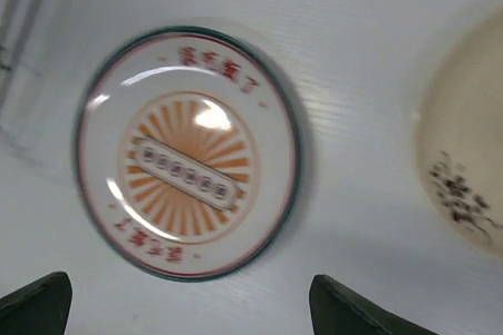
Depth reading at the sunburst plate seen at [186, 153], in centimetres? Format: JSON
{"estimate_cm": 31.6}
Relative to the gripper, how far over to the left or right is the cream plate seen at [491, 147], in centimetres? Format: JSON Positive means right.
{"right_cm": 16.8}
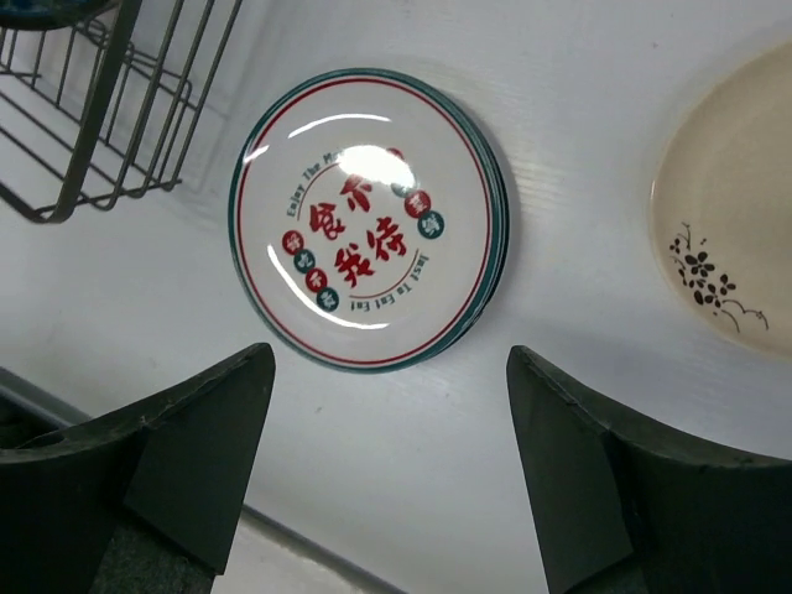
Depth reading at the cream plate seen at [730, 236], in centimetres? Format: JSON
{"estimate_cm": 23.9}
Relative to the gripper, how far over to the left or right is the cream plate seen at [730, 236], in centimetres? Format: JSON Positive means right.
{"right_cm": 16.6}
